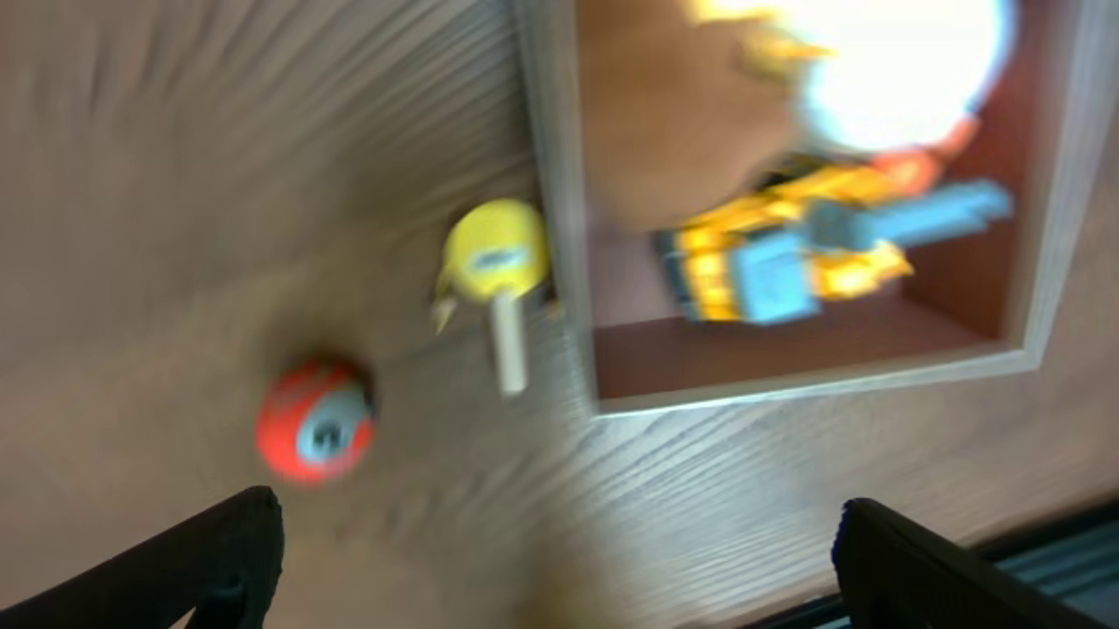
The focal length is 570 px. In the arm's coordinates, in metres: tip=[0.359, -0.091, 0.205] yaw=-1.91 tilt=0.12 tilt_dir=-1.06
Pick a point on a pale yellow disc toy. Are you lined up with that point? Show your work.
Pale yellow disc toy: at (495, 252)
Where the gripper would land: (530, 235)
Error right in the image ≈ -0.017 m
Error up in the image ≈ -0.008 m
Image right, in the arm's axes = (cos(yaw), sin(yaw)) = (cos(-1.91), sin(-1.91)) = (-0.333, -0.943)
Image up, in the arm's axes = (-sin(yaw), cos(yaw)) = (0.943, -0.333)
Move = error right × image right + error up × image up = -0.017 × (-0.333, -0.943) + (-0.008) × (0.943, -0.333) = (-0.002, 0.019) m
New position = tip + move = (0.359, -0.091) + (-0.002, 0.019) = (0.357, -0.072) m
Length of the move = √((-0.002)² + 0.019²) = 0.019 m
Lined up (within 0.02 m)? 0.019 < 0.02, so yes
